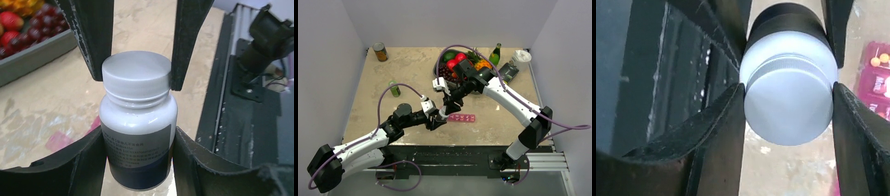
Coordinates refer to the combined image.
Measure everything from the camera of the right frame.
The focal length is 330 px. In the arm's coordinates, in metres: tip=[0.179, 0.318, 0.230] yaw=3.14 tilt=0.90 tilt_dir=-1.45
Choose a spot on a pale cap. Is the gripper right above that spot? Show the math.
Pale cap: pixel (787, 110)
Where the gripper would land: (789, 90)
Error right in the picture ≈ 0.001 m
Error up in the picture ≈ -0.007 m
Picture right, in the arm's axes = (cos(yaw), sin(yaw)) = (cos(3.14), sin(3.14)) = (-1.000, 0.002)
Picture up, in the arm's axes = (-sin(yaw), cos(yaw)) = (-0.002, -1.000)
Move = error right × picture right + error up × picture up = 0.001 × (-1.000, 0.002) + (-0.007) × (-0.002, -1.000) = (-0.001, 0.007) m
Target = tip + move = (0.179, 0.318) + (-0.001, 0.007) = (0.178, 0.325) m
Length of the move = √((-0.001)² + 0.007²) = 0.007 m
Lined up (within 0.02 m)? 0.007 < 0.02, so yes
